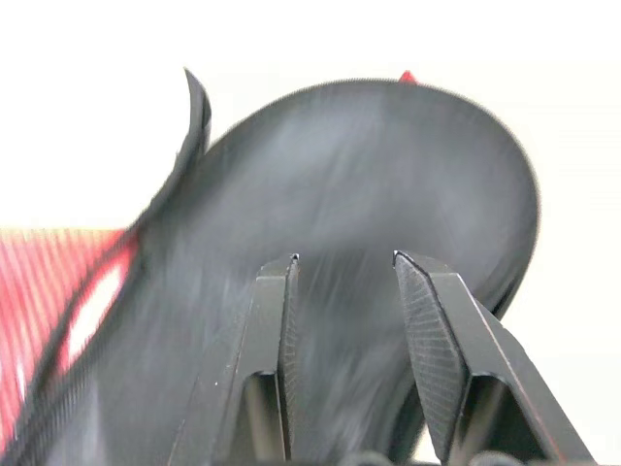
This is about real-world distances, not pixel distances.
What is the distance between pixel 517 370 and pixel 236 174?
0.171 metres

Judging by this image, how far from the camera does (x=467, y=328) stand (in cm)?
6.8

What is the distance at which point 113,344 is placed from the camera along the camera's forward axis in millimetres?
166

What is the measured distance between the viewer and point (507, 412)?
59mm

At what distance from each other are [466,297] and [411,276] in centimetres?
1.6

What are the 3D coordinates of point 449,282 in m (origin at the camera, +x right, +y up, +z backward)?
(0.030, -0.010, -0.078)

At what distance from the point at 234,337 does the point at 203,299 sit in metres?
0.109

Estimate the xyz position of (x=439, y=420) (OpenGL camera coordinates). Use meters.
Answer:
(0.026, -0.036, -0.073)

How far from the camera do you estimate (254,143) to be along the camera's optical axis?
0.694 feet

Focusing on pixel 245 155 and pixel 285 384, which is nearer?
pixel 285 384

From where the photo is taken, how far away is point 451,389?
0.066 meters

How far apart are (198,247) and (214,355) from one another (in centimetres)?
12.5

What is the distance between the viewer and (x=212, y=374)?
0.064m

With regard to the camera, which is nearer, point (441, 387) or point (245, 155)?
point (441, 387)

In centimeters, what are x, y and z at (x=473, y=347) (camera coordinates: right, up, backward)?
(2.8, -1.9, -6.4)

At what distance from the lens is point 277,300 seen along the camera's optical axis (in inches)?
2.96

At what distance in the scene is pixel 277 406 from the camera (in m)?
0.064

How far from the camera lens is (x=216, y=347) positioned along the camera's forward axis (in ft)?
0.225

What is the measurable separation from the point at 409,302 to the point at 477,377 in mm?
32
